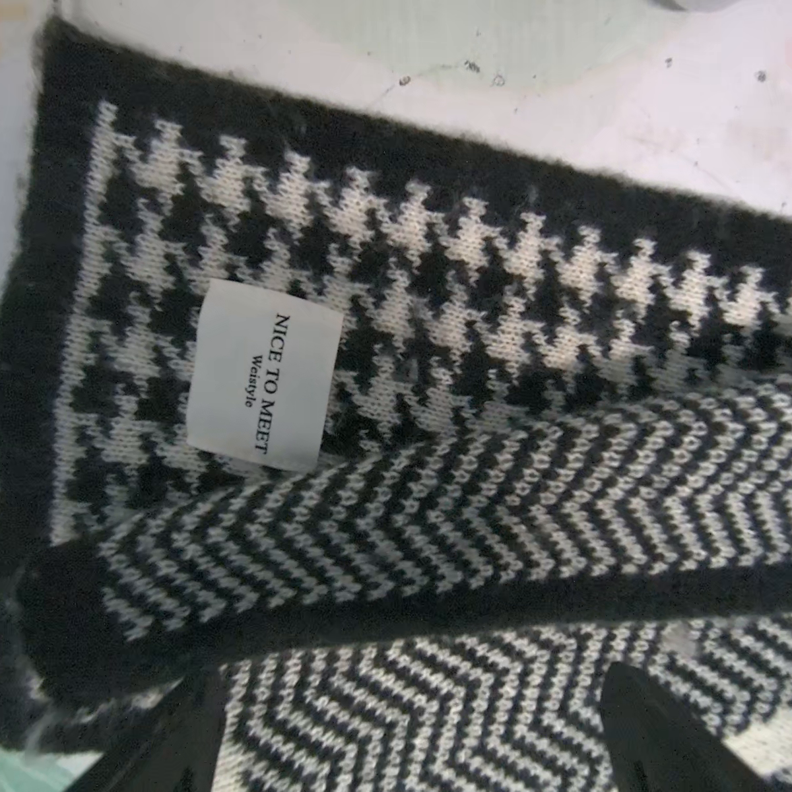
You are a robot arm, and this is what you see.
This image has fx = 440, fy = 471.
the white label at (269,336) sideways correction (millimetres; use signs: + is left)	43
vertical error from the gripper's centerline to the white label, wrist view (millimetres; positive means up)	48
fingertip advance needed to reach the white label (millimetres)	67
